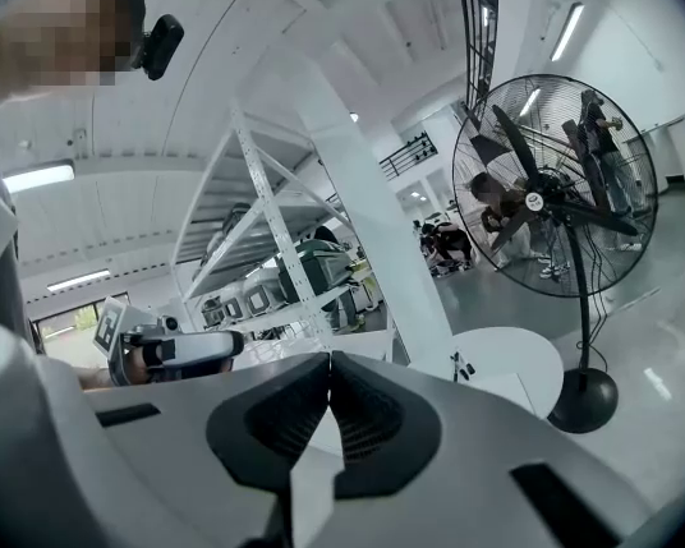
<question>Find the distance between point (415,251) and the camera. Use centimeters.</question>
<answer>92.7cm from the camera.</answer>
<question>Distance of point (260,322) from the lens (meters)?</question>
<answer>Maybe 0.833m.</answer>
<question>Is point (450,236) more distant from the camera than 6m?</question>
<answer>No</answer>
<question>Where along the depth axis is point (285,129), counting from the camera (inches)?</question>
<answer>Around 33.6in.</answer>
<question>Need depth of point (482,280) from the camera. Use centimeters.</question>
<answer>204.6cm, roughly.</answer>
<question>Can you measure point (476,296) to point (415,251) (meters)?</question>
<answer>That's roughly 1.415m.</answer>
